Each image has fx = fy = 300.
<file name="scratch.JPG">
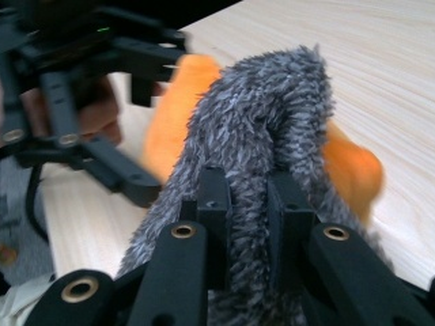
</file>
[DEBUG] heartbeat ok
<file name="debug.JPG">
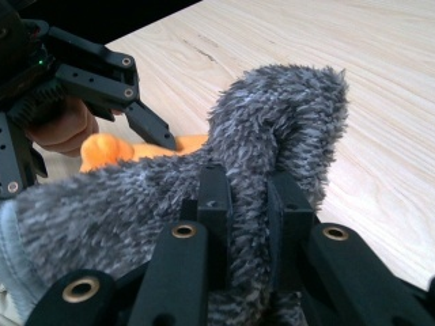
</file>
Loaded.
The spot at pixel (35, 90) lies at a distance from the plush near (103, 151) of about 3 inches.
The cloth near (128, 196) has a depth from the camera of 4 inches.
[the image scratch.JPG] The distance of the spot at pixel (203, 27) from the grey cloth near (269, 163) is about 19 inches.
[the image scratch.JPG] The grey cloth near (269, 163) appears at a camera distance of 4 inches.
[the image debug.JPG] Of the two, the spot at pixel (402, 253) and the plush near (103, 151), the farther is the spot at pixel (402, 253).
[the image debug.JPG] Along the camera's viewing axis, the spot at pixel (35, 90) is 7 inches out.
